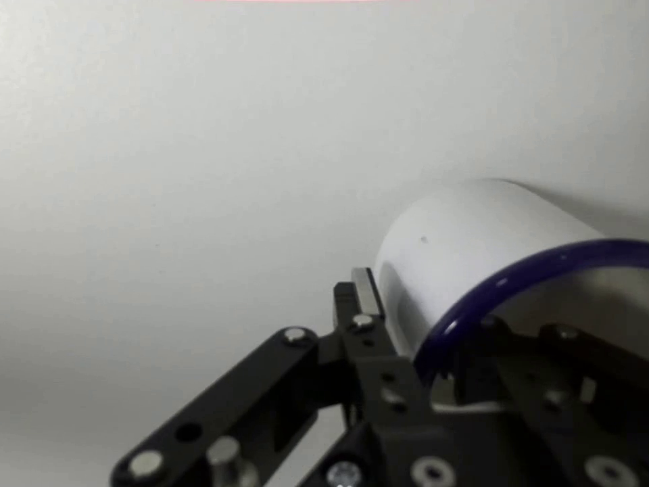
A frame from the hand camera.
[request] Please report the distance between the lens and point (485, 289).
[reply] About 12.4 cm.
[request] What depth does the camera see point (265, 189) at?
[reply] About 18.5 cm.
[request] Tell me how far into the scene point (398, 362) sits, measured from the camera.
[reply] About 10.4 cm.
